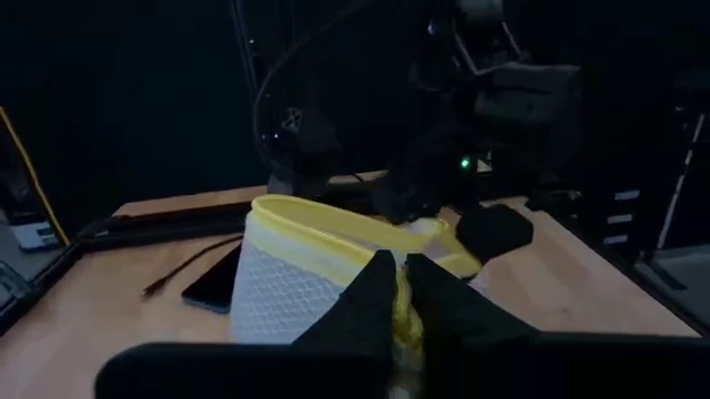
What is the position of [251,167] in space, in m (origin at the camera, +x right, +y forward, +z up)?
(-0.369, 1.249, 0.121)

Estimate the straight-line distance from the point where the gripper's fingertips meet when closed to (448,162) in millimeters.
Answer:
255

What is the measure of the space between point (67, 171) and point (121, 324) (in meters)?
1.130

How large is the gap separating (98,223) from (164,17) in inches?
29.42

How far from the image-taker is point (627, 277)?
41.2cm

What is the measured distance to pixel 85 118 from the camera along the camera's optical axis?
3.811 ft

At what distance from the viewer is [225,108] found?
45.54 inches

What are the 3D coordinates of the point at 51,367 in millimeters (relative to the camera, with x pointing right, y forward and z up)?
(-315, 367, -170)

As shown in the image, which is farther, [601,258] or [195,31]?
[195,31]

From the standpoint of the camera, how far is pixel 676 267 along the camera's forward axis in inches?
67.15

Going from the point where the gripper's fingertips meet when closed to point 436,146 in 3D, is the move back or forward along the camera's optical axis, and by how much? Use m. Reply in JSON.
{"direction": "forward", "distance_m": 0.232}

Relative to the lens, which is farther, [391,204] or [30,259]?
[30,259]

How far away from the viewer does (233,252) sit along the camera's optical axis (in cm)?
52.7

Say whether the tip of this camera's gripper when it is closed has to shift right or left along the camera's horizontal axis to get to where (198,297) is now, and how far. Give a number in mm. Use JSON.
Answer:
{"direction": "left", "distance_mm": 205}

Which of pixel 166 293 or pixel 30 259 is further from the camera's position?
pixel 30 259

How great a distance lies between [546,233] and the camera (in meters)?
0.508

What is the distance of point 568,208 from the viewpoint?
2.054 feet

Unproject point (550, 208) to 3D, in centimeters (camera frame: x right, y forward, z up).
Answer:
(30.4, 56.3, -1.0)

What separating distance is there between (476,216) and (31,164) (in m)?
1.531

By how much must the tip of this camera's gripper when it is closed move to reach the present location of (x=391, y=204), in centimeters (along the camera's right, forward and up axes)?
(2.2, 23.3, 1.7)

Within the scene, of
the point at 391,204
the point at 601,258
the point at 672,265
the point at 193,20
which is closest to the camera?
the point at 391,204

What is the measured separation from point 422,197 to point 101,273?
0.475 metres

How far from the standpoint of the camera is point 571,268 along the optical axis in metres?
0.435

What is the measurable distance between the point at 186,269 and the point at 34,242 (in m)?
2.743

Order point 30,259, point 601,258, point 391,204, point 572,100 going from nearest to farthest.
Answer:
point 572,100, point 391,204, point 601,258, point 30,259

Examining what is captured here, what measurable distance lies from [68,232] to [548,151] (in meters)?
1.628

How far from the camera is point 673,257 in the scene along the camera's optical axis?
177.3cm
